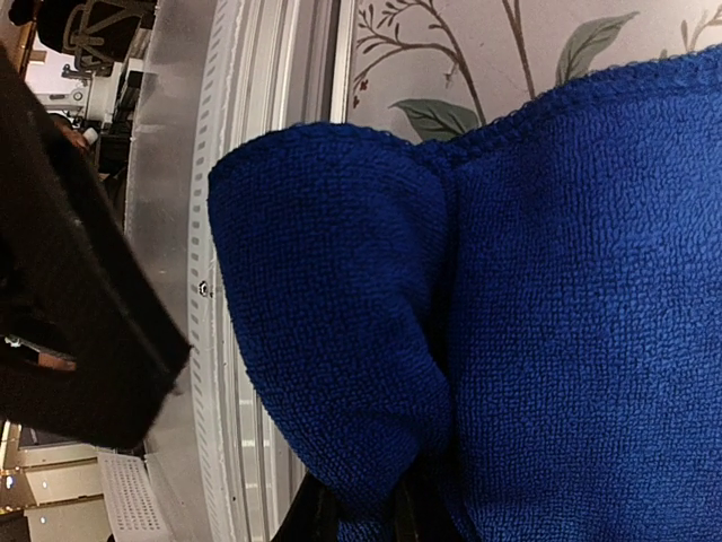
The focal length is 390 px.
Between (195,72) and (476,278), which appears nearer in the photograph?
(476,278)

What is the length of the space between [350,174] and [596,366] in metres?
0.058

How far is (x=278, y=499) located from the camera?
187 mm

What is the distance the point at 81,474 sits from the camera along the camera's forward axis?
9.209 feet

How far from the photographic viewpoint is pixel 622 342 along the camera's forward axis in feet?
0.194

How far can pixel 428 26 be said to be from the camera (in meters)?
0.101

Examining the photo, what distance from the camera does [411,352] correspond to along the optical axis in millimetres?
71

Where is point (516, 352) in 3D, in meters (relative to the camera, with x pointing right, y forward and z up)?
(0.031, 0.071, -0.017)

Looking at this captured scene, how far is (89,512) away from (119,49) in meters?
3.788

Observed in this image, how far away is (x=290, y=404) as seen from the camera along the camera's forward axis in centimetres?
6.7

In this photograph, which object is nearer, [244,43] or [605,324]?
[605,324]

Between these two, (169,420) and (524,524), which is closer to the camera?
(524,524)

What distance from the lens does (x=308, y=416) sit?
0.220 ft

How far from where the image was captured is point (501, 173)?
0.260 ft

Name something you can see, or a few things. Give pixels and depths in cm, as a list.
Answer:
- blue towel [339, 339]: 6.6 cm

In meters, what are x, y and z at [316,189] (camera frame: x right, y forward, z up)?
(-0.008, 0.066, 0.014)

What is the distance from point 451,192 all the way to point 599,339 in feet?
0.151

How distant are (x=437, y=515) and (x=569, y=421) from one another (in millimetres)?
31
